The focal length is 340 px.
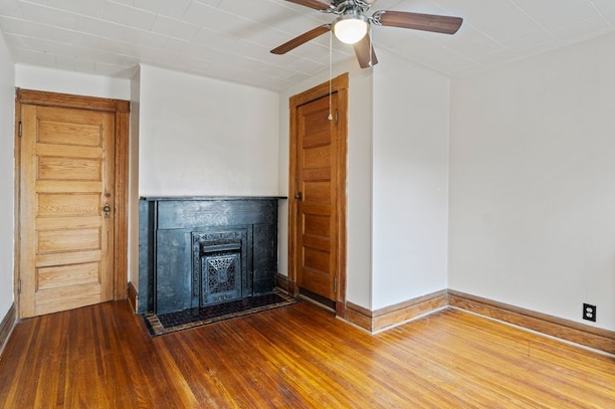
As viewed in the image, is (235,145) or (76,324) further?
(235,145)

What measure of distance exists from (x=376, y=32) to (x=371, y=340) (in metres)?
2.35

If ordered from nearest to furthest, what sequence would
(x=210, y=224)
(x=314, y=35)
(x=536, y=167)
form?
(x=314, y=35)
(x=536, y=167)
(x=210, y=224)

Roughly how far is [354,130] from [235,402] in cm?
225

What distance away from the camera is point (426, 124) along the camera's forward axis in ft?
10.8

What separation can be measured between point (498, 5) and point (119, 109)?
3426 mm

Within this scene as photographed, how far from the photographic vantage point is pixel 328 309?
334cm

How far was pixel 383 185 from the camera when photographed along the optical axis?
2932 mm

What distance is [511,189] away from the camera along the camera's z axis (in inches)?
119

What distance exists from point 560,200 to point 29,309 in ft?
15.4

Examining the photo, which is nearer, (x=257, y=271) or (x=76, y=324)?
(x=76, y=324)

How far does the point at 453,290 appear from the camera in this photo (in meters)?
3.47

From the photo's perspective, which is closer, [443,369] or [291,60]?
[443,369]

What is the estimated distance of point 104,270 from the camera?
11.5 ft

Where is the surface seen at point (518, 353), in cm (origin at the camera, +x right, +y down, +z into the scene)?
(154, 109, 248)

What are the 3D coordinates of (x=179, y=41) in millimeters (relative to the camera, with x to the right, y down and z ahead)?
(-1010, -1284, 2693)

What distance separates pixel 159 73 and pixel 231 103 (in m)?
0.76

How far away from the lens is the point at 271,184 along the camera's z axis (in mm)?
4090

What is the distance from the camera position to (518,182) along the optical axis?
9.74 feet

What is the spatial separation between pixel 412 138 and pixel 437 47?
2.54ft

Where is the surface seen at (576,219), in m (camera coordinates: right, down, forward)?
(2.09, 0.12, 2.63)

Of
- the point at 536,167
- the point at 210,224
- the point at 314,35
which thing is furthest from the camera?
the point at 210,224

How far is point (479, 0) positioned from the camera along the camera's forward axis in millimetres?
2057
